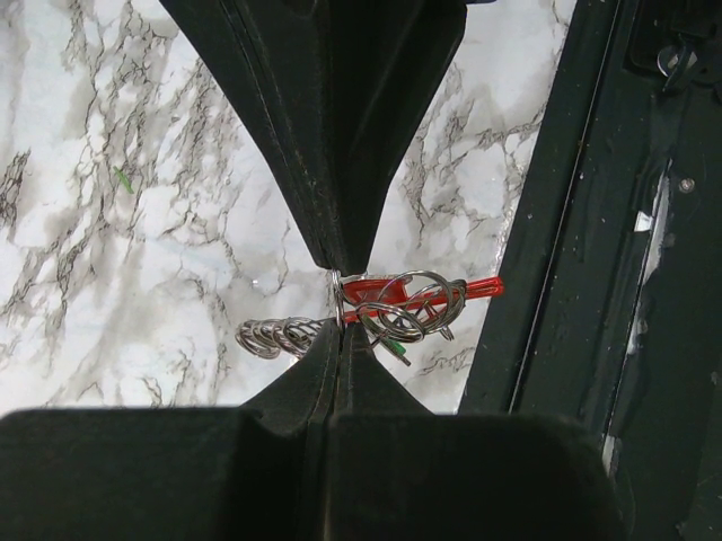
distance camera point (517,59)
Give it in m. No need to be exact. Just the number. 0.35
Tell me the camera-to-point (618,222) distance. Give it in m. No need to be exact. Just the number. 0.33
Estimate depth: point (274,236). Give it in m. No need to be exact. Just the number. 0.33
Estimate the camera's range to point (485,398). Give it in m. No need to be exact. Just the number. 0.31
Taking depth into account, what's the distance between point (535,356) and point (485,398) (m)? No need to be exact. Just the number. 0.05
